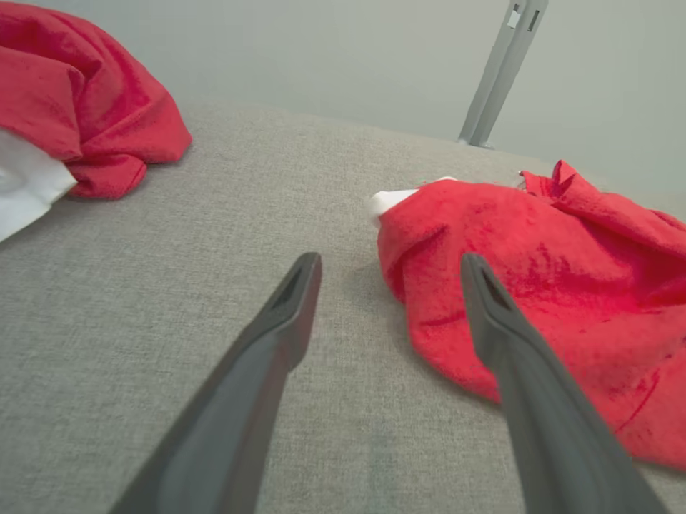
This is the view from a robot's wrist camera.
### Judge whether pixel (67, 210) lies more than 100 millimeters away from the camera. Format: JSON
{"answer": true}

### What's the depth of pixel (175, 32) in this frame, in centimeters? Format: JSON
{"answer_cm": 55.1}

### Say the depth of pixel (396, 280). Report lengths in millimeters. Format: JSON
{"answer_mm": 182}

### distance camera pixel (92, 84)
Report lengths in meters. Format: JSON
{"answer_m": 0.203}

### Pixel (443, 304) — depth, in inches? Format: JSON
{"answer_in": 6.4}

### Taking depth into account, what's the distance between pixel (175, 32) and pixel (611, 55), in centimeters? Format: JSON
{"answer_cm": 77.1}

